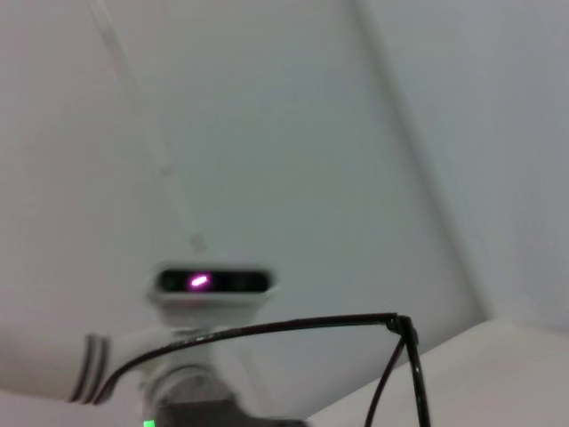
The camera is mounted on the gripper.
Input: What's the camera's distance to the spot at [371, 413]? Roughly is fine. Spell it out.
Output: Seventy-two centimetres.
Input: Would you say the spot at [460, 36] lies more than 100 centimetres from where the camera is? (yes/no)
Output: No.
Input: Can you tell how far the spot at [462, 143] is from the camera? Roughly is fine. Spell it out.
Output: Seventy-seven centimetres.
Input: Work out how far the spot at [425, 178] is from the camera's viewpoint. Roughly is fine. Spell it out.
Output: Eighty-eight centimetres.
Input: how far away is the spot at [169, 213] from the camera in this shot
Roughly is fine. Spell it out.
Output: Seventy-six centimetres.
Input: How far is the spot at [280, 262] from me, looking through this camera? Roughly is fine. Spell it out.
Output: Eighty-one centimetres.
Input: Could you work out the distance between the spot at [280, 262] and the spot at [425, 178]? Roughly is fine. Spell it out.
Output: Twenty-eight centimetres.
